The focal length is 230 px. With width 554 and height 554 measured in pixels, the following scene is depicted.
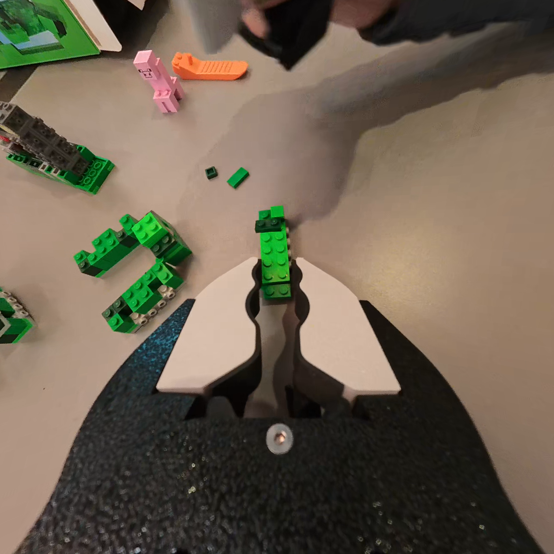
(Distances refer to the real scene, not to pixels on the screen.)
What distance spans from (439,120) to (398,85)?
0.044m

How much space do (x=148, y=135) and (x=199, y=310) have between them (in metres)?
0.203

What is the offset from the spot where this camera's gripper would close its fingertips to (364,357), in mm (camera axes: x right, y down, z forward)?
(27, 34, -72)

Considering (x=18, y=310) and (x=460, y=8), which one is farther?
(x=18, y=310)

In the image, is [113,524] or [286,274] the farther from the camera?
[286,274]

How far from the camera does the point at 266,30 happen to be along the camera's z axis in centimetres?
9.7

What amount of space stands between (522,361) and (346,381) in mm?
112

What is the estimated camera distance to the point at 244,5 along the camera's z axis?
0.260ft

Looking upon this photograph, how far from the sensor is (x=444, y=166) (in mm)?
150

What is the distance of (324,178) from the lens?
0.536 feet

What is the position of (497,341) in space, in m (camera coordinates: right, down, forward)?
(0.111, 0.033, 0.117)

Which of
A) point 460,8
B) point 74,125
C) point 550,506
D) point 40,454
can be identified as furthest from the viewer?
point 74,125

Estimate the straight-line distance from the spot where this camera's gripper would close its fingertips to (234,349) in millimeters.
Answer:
78

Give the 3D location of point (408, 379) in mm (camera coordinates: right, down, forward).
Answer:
(37, 29, 66)

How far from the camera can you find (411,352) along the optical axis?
0.073 metres

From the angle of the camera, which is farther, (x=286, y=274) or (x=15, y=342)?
(x=15, y=342)

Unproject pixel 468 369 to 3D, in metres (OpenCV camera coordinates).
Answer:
(0.096, 0.046, 0.116)

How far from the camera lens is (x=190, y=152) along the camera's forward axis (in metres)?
0.194

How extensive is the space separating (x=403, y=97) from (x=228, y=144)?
136 millimetres

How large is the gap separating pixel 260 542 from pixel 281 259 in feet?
0.363

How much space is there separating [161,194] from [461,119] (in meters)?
0.223

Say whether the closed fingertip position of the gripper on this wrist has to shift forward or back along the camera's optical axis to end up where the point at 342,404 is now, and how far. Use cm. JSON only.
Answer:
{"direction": "back", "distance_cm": 8.5}

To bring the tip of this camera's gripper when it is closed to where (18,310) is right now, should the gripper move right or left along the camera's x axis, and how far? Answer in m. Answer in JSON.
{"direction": "left", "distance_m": 0.189}

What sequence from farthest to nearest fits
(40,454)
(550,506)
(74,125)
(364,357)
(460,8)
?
(74,125) > (40,454) > (460,8) > (550,506) > (364,357)

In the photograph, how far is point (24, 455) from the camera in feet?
0.473

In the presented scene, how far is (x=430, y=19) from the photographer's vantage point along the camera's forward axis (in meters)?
0.120

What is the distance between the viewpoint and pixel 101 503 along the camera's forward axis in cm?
4.1
